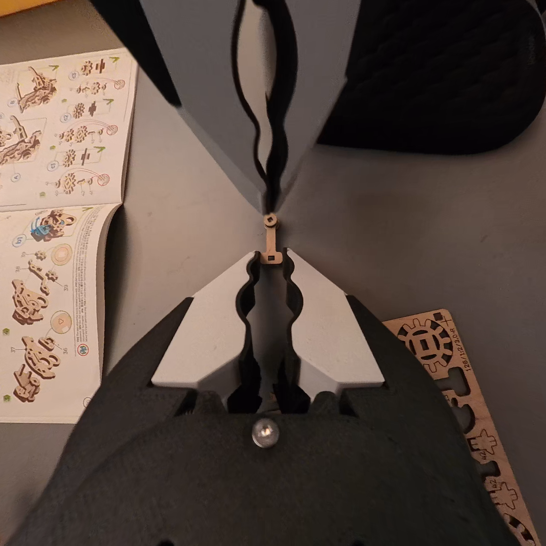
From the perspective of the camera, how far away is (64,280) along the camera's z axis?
15.1 centimetres

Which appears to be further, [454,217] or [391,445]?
[454,217]

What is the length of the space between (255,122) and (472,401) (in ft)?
0.572

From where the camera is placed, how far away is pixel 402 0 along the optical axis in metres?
0.162

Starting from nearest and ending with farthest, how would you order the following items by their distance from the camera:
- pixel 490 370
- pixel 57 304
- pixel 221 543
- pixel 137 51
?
pixel 221 543, pixel 137 51, pixel 490 370, pixel 57 304

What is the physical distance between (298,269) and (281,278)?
41 mm

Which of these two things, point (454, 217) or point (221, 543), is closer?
point (221, 543)

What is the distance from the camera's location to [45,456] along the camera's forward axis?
0.143 m

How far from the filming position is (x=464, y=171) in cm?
15.5

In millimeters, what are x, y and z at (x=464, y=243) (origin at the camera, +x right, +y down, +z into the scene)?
(122, -19, 146)

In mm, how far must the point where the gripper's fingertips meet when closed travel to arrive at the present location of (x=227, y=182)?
65

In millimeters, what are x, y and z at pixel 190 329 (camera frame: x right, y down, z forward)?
(-29, 20, 80)

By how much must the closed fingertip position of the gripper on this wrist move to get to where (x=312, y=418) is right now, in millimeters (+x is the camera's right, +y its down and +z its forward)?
(10, 48, -100)

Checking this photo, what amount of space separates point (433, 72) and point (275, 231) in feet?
0.480

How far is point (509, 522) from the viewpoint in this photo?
0.114m

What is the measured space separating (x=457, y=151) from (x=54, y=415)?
31.7 centimetres

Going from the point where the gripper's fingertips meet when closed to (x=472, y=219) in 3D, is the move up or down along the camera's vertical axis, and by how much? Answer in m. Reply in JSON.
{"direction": "up", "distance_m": 0.020}

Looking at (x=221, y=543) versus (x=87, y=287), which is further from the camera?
(x=87, y=287)

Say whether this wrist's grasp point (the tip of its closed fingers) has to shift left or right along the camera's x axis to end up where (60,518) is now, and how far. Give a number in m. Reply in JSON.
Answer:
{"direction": "left", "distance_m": 0.036}

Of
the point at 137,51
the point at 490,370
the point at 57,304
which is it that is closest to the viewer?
the point at 137,51

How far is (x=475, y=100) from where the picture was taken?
14.3 centimetres

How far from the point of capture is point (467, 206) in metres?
0.150

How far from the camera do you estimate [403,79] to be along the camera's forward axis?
0.496 feet

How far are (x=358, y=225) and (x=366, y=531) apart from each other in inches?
5.71

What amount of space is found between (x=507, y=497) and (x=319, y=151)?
0.226 m

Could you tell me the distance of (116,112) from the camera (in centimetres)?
19.2

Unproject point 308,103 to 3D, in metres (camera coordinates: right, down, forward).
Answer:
(0.013, -0.061, 0.082)
